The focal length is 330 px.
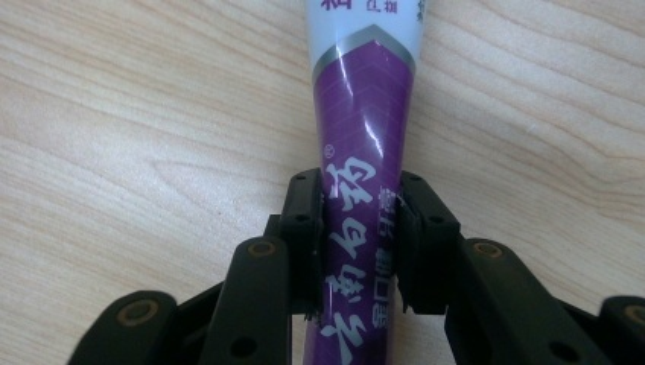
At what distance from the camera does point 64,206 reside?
118 mm

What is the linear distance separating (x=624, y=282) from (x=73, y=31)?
0.210 metres

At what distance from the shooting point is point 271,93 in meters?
0.112

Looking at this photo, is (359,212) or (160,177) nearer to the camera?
(359,212)

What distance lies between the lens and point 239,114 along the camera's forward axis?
11.3cm

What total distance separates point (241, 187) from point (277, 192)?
0.042 ft

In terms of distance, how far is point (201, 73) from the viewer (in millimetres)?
112

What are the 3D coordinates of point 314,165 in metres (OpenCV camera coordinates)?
(-0.003, -0.006, 0.115)

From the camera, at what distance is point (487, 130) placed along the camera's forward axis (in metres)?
0.112

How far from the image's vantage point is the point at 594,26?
0.352 ft

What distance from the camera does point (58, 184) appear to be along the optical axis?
118mm

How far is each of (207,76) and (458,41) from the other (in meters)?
0.085

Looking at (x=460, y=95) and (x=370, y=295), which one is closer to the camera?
(x=370, y=295)

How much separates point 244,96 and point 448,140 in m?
0.071

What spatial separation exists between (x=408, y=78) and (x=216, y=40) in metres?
0.069

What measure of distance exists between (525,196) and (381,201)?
0.225 feet

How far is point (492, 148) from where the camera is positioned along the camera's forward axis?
0.368ft

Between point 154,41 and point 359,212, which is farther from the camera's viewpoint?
point 154,41

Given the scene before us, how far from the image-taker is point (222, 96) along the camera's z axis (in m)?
0.113

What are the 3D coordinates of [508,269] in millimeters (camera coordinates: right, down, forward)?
(36, 17, 64)

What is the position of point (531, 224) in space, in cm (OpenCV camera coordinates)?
(7.3, 1.5, 11.5)
